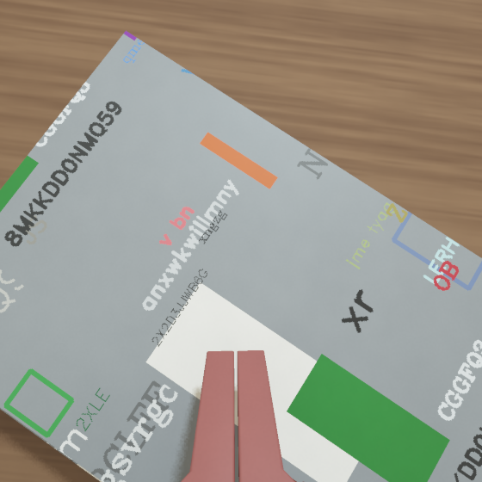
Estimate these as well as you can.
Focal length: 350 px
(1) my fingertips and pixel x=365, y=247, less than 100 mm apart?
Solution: yes
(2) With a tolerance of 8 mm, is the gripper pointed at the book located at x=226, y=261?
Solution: no
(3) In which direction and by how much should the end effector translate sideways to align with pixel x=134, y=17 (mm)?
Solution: Centering the tool tip on pixel x=134, y=17 calls for a sideways translation of 49 mm left.
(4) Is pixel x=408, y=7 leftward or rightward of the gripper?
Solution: The side of the gripper that pixel x=408, y=7 is on is the right.
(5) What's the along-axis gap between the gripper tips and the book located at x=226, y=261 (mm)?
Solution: The gripper's remaining advance to be level with the book located at x=226, y=261 is 34 mm.
